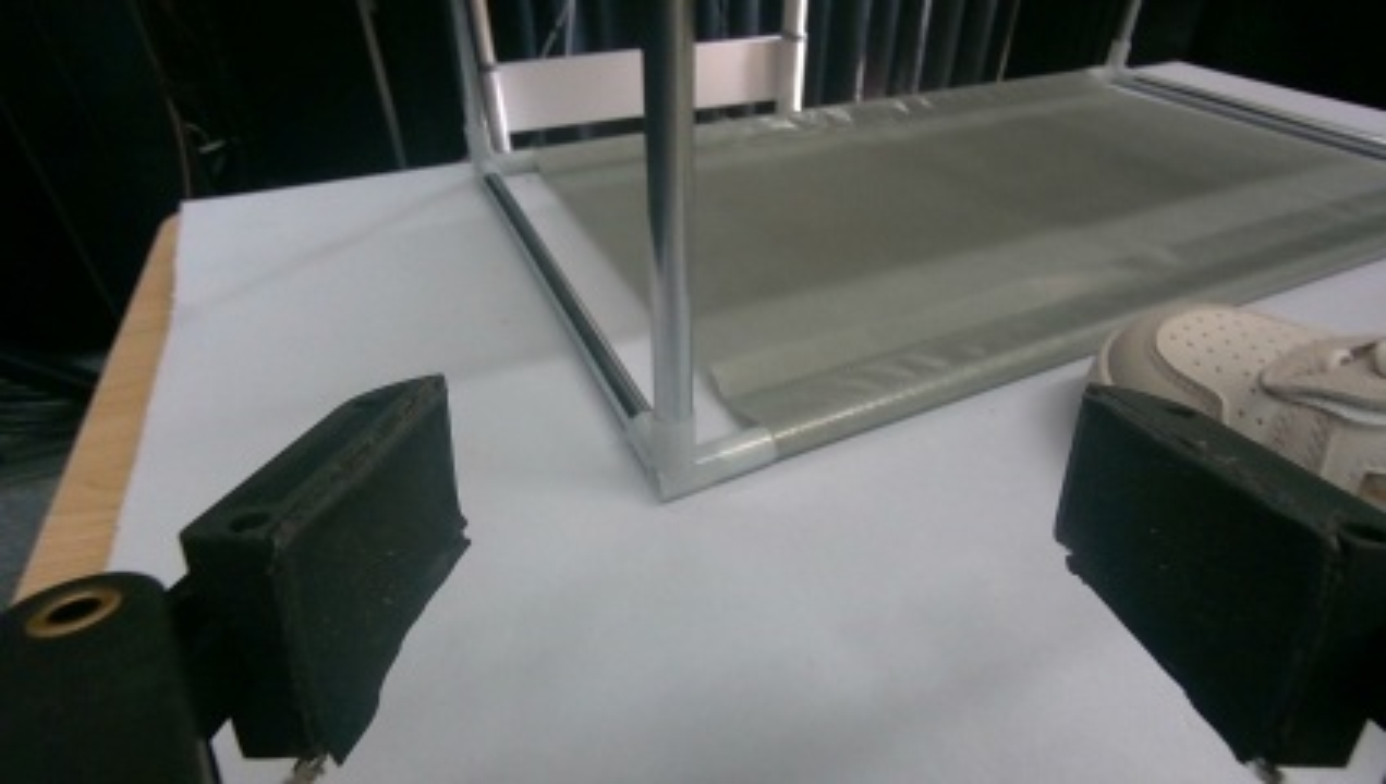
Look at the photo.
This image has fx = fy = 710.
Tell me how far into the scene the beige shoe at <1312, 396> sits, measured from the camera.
6.1 in

